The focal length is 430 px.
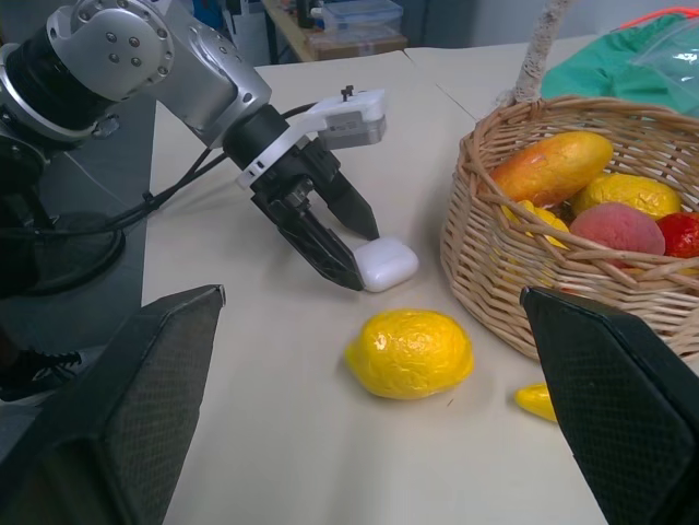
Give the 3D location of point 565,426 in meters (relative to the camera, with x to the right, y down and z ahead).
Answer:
(0.043, 0.032, 0.083)

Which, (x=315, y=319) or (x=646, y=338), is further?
(x=315, y=319)

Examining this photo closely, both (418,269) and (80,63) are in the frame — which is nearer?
(80,63)

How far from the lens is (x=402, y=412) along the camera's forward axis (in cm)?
25.9

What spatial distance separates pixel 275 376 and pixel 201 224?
0.573 feet

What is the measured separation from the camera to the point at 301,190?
0.921 ft

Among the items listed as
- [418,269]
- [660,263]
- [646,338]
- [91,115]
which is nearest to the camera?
[646,338]

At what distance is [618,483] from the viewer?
67 mm

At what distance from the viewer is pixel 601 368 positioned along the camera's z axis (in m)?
0.071

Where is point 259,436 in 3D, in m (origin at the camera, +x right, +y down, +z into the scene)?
(-0.049, 0.101, 0.249)

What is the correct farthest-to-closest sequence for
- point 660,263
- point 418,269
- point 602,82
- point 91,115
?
point 602,82
point 418,269
point 91,115
point 660,263

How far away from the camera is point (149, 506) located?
0.063m

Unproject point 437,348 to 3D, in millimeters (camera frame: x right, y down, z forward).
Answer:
(52, 49, 242)

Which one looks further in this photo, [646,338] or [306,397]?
[306,397]

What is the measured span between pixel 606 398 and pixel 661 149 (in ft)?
1.177

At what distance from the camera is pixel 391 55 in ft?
2.327

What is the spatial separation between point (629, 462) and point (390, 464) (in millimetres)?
192

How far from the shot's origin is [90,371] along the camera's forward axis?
0.061m

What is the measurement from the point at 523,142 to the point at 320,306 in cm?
21.3

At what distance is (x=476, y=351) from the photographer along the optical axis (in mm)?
288

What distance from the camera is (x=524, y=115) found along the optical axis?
1.114 feet

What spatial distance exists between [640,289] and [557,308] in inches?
6.78

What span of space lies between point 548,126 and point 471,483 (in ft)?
0.910
